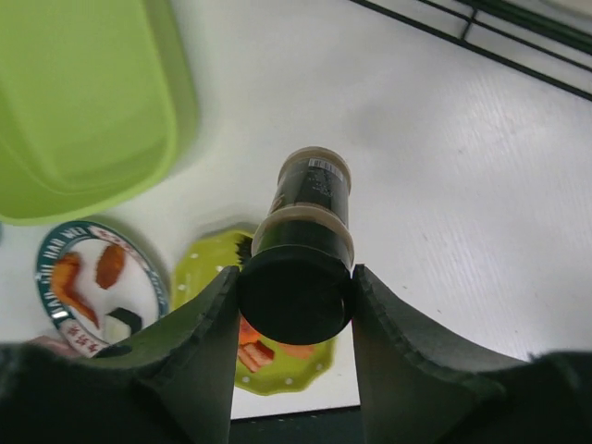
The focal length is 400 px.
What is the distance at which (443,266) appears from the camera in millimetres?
368

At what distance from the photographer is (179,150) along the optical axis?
35.1 cm

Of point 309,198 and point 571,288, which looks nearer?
point 309,198

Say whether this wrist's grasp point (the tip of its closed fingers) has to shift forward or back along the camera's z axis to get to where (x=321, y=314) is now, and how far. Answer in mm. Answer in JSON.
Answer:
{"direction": "back", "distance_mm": 18}

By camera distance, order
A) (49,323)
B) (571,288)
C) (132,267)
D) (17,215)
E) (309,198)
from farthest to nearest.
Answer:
(49,323), (132,267), (17,215), (571,288), (309,198)

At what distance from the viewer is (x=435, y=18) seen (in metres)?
0.312

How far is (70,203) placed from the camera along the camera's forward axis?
426mm

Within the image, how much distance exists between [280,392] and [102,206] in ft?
0.882

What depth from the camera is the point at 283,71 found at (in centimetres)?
36.3

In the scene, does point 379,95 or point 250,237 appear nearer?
point 379,95

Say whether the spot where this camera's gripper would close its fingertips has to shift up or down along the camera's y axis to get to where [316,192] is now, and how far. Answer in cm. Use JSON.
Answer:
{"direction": "up", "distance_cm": 3.2}

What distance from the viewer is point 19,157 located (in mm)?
461

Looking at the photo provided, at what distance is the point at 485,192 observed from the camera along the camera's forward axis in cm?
33.9

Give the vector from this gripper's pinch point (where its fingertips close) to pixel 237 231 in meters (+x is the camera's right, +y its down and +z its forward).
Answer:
(-0.059, -0.009, 0.249)

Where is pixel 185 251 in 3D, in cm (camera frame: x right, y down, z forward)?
(-12.5, 3.3, 45.5)

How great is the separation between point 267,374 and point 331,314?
0.356 meters

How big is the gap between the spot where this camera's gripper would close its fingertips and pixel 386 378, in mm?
64

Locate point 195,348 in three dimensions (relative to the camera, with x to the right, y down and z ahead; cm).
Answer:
(-2.0, 2.5, 7.9)

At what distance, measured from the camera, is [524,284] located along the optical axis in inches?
13.80

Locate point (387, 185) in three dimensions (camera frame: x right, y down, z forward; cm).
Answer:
(8.3, -3.3, 36.3)

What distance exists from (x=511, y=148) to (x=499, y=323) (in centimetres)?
16.1

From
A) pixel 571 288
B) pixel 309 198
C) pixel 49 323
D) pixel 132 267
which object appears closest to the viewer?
pixel 309 198

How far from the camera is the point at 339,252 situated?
13.7 centimetres

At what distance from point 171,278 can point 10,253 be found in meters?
0.260

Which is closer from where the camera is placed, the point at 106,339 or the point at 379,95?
the point at 379,95

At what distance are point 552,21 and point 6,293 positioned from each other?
717mm

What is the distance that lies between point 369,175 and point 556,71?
0.536 feet
